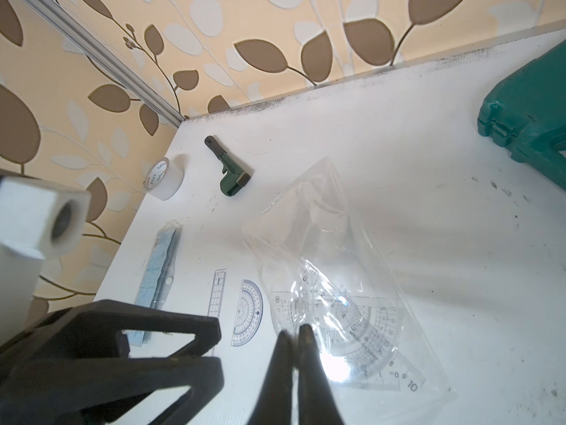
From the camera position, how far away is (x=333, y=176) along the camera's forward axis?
0.380m

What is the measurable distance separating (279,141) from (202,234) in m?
0.239

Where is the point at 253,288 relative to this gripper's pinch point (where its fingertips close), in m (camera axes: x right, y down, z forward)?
(-0.050, 0.063, 0.285)

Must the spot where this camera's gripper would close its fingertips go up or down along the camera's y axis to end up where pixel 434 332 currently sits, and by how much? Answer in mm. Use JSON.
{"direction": "down", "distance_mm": 67}

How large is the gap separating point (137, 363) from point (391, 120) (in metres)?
0.403

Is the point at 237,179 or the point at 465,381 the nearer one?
the point at 465,381

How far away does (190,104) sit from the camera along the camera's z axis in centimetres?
71.7

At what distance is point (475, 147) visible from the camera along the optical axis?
287 mm

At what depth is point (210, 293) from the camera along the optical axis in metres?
0.422

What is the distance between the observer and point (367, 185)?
34.7 cm

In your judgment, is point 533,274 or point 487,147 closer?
point 533,274

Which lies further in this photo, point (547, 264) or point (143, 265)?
point (143, 265)

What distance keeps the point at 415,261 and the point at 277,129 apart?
35.7 centimetres

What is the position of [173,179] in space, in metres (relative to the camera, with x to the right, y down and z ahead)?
(-0.273, -0.078, 0.602)

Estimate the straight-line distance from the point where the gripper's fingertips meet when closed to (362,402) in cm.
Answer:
22.0

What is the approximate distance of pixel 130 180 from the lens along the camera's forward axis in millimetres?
726

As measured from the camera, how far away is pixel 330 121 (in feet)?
1.430

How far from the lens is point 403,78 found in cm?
38.9

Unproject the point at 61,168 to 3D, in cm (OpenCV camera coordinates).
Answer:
(-54.6, -10.2, 60.3)

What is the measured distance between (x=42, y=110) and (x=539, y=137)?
889mm

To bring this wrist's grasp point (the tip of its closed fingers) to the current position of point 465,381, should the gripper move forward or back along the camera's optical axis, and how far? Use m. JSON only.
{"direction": "forward", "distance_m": 0.123}

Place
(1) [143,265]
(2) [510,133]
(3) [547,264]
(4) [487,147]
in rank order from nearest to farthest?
(3) [547,264]
(2) [510,133]
(4) [487,147]
(1) [143,265]

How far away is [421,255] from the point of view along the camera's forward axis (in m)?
0.276

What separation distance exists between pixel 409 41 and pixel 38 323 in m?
0.547

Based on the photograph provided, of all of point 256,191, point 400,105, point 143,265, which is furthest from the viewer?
point 143,265

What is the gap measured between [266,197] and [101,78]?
0.583m

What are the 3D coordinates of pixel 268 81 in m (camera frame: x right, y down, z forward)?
(-0.032, -0.284, 0.551)
